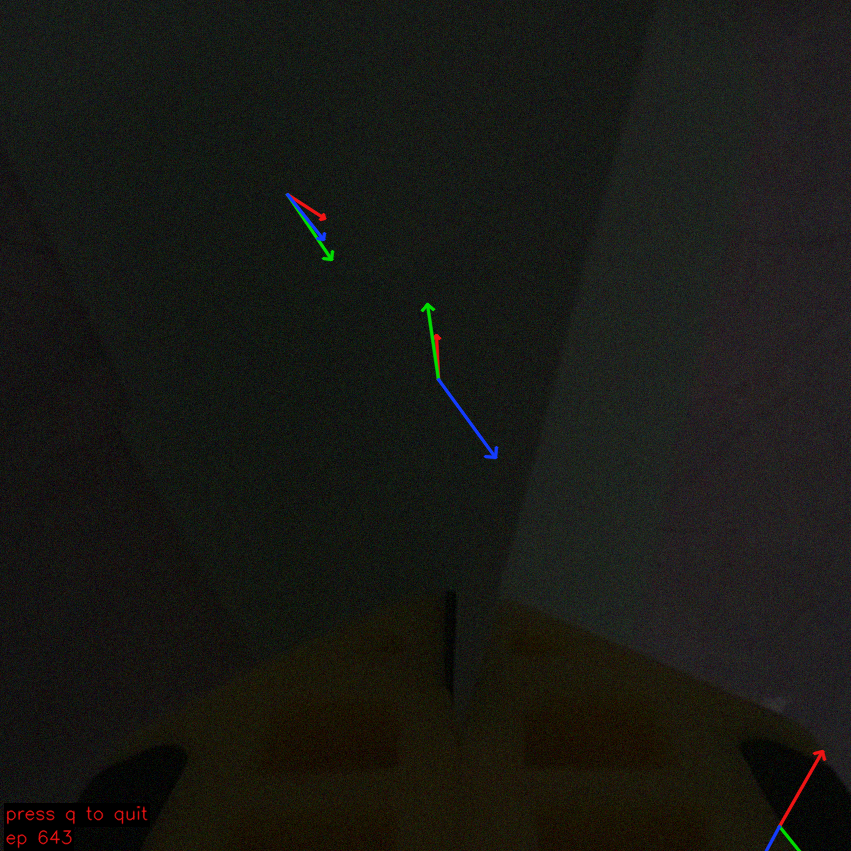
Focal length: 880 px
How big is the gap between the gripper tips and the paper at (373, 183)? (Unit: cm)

5.3

